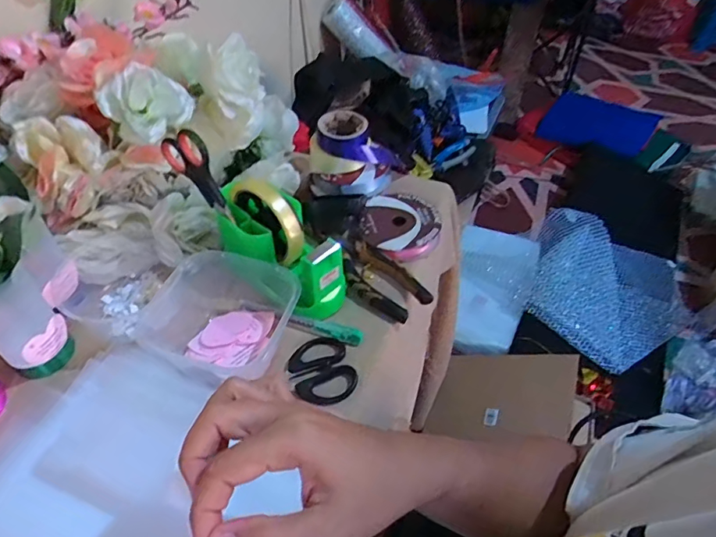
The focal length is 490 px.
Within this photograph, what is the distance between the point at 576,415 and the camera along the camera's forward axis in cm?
88.7

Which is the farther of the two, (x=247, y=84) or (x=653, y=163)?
(x=653, y=163)

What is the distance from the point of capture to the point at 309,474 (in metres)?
0.243

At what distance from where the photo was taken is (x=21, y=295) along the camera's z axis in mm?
410

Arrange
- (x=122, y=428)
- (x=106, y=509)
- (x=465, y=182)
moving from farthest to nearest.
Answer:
(x=465, y=182) > (x=122, y=428) > (x=106, y=509)

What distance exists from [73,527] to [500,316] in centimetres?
92.8

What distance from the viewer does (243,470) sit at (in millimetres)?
233

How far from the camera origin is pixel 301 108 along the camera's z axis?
99.5cm

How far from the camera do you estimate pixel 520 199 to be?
5.011ft

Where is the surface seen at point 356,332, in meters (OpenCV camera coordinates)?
(-0.001, 0.061, 0.463)

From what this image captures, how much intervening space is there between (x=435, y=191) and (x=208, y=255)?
1.038ft

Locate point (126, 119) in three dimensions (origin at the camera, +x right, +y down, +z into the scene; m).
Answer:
(-0.228, -0.147, 0.483)

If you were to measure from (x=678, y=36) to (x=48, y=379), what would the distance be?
8.976ft

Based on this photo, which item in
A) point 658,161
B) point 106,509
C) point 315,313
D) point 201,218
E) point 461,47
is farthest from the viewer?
point 461,47

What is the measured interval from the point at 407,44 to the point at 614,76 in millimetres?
1247

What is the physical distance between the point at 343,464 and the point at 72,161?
0.439 meters

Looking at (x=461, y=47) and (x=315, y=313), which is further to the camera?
(x=461, y=47)

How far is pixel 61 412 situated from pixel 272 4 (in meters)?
1.064

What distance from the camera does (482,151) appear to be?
3.543ft

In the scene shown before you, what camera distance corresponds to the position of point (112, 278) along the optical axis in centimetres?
50.5

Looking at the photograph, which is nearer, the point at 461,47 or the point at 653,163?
the point at 653,163

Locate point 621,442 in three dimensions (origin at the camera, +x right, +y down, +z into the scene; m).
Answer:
(0.176, 0.116, 0.328)

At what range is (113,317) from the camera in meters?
0.483
